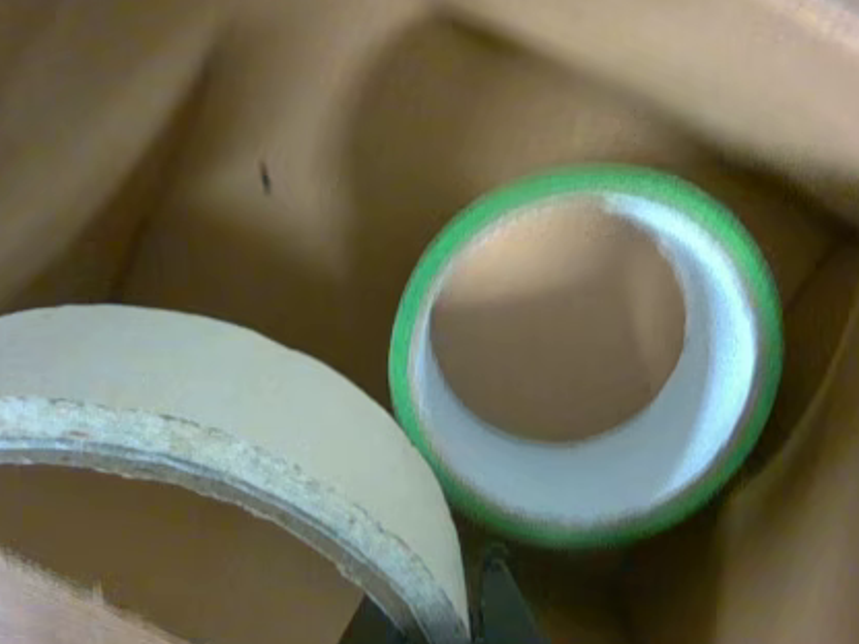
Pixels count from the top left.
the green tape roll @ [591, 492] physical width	9.1 cm
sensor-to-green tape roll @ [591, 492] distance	18.2 cm
